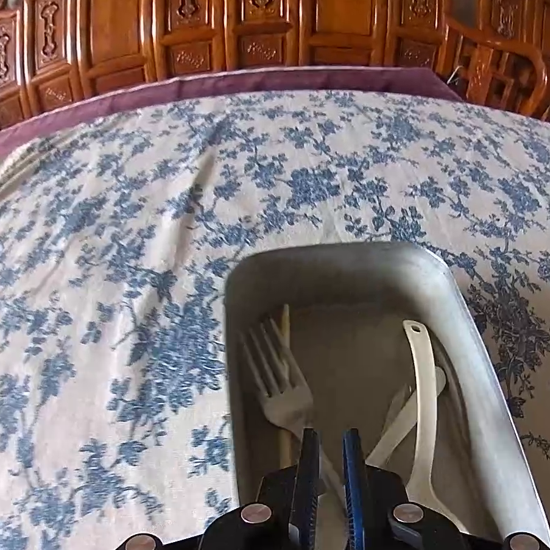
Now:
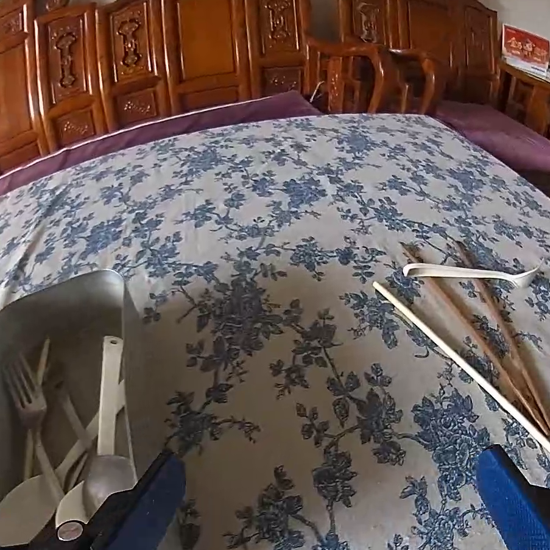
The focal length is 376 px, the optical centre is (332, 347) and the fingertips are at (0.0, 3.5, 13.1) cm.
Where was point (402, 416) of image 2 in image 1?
out of view
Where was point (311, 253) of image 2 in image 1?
out of view
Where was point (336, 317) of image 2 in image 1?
out of view
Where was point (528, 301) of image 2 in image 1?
out of view
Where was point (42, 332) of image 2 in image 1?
[284, 296]
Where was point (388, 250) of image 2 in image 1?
out of view
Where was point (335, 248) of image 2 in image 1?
out of view
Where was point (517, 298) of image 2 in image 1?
out of view
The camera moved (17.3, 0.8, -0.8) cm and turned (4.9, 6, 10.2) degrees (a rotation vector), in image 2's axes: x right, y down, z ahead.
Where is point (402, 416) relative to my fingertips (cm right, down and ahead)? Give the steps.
Same point in image 1: out of view, so can't triangulate
Depth ≈ 23.0 cm
Right of the camera = (x - centre x) × depth / focal length = (402 - 332) × 23.0 / 376 = 4.3 cm
Down from the camera = (y - centre y) × depth / focal length = (416 - 347) × 23.0 / 376 = 4.2 cm
From the fingertips = (right, down, depth) - fingertips = (4.3, 4.2, 23.0) - (0.0, 3.5, 13.1) = (4.3, 0.7, 9.9) cm
Would closing now pinch that exact spot? no
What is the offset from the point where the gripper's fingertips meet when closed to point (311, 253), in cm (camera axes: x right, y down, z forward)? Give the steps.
Same point in image 1: out of view, so can't triangulate
Depth ≈ 32.7 cm
Right of the camera ≈ -1.8 cm
Down from the camera ≈ -8.4 cm
From the fingertips = (right, down, depth) - fingertips = (-1.8, -8.4, 32.7) - (0.0, 3.5, 13.1) = (-1.8, -11.9, 19.6) cm
Would closing now pinch that exact spot? no
